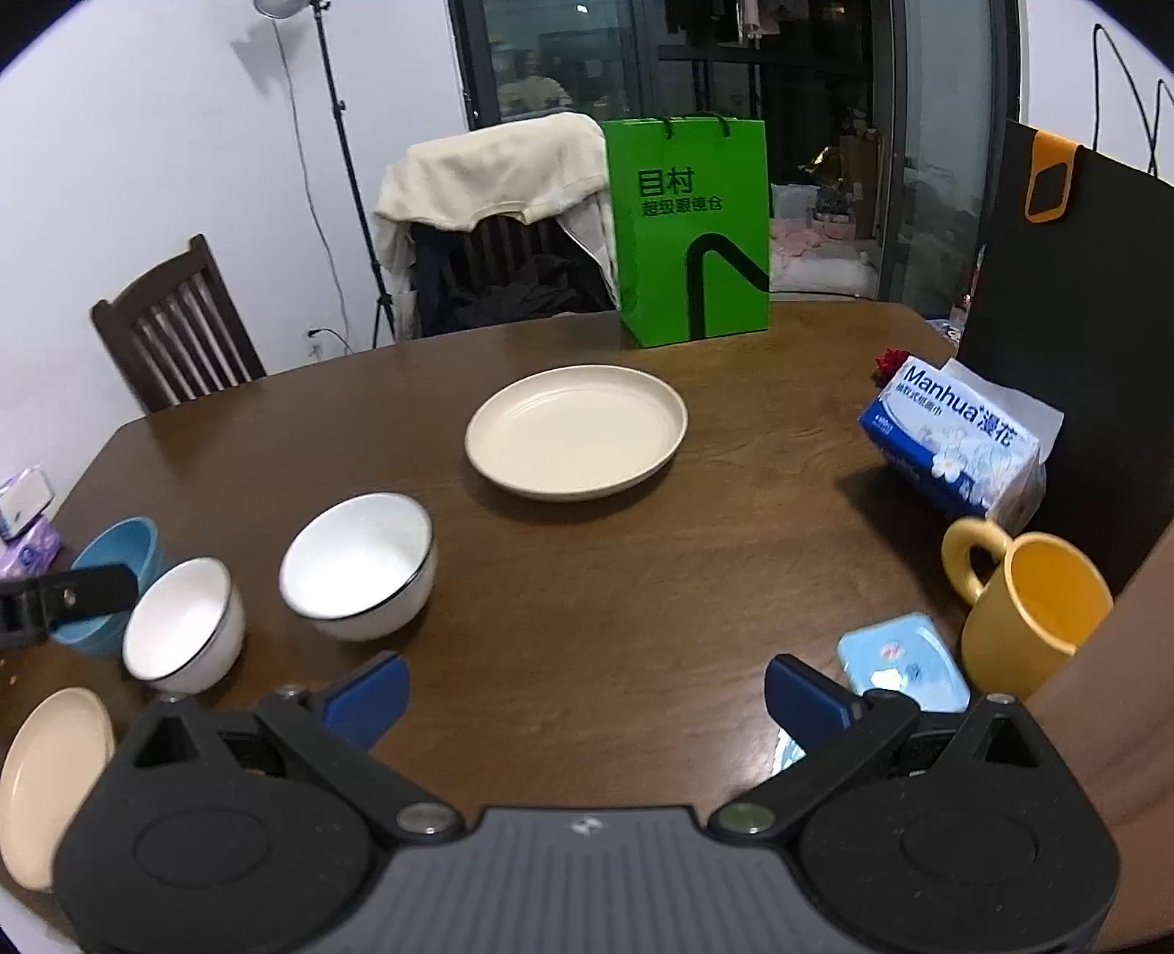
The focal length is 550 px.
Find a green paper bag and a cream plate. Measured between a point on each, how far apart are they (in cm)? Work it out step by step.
Green paper bag: pixel (690, 207), depth ~ 50.9 cm
Cream plate: pixel (580, 432), depth ~ 49.5 cm
Difference across the image ~ 28.5 cm
Depth difference = 50.9 - 49.5 = 1.4 cm
Total distance = sqrt(difference across the image**2 + depth difference**2) = sqrt(28.5**2 + 1.4**2) = 28.5 cm
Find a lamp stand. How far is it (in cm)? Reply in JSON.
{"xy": [344, 147], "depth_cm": 122.9}
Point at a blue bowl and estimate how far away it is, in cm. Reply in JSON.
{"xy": [132, 541], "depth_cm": 39.1}
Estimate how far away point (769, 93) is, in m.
2.592
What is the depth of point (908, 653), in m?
0.241
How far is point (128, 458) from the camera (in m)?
0.622
